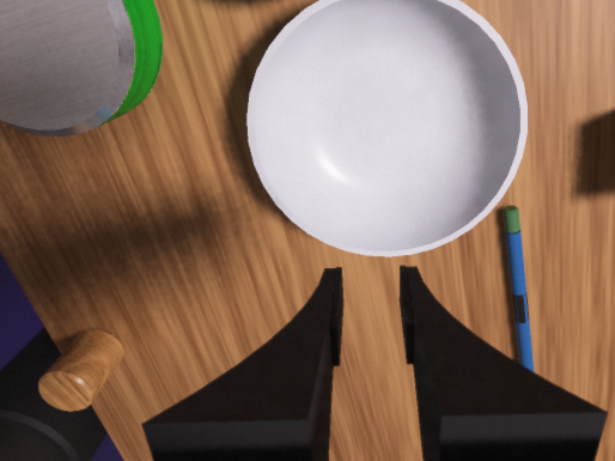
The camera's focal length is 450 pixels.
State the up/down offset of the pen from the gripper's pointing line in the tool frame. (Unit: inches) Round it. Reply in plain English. 3 in down in the tool frame.
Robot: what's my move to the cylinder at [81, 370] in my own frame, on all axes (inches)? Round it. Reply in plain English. Go 6 in to the left, 5 in down and 4 in forward.
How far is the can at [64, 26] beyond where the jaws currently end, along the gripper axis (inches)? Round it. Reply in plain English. About 3 in.
